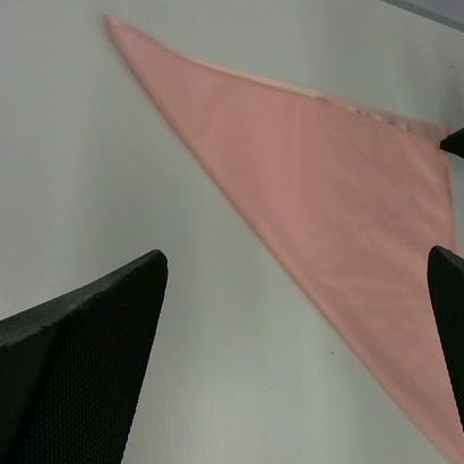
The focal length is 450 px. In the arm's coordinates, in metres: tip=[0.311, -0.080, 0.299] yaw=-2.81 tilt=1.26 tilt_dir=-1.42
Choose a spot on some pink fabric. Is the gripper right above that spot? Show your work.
Pink fabric: pixel (337, 181)
Going straight down, the gripper lands at: (137, 313)
Gap right in the picture ≈ 0.215 m
Gap up in the picture ≈ 0.162 m
Picture right, in the arm's axes = (cos(yaw), sin(yaw)) = (cos(-2.81), sin(-2.81)) = (-0.946, -0.326)
Picture up, in the arm's axes = (-sin(yaw), cos(yaw)) = (0.326, -0.946)
Move = gap right * picture right + gap up * picture up = 0.215 * (-0.946, -0.326) + 0.162 * (0.326, -0.946) = (-0.151, -0.223) m
Target = tip + move = (0.311, -0.080) + (-0.151, -0.223) = (0.160, -0.303) m
Length of the move = sqrt((-0.151)^2 + (-0.223)^2) = 0.269 m
Lined up (within 0.02 m)? 0.269 >= 0.02, so no
